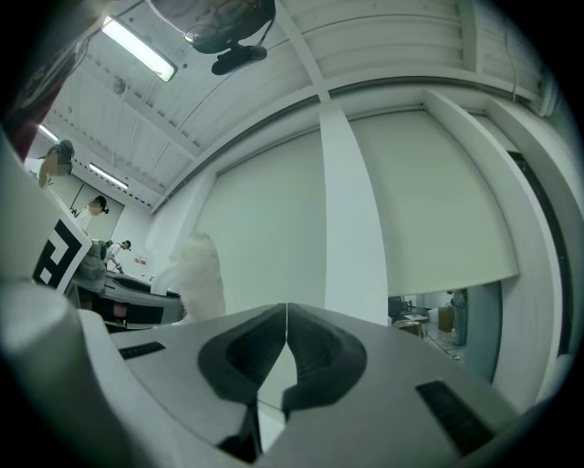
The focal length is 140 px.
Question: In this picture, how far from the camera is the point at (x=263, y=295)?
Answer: Approximately 72.0 centimetres.

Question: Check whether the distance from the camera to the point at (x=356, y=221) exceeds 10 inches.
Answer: yes

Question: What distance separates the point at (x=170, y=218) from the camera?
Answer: About 167.8 centimetres from the camera.

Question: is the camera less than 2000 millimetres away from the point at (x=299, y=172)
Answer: yes

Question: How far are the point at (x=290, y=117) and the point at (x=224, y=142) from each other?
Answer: Best guess: 88.7 centimetres.

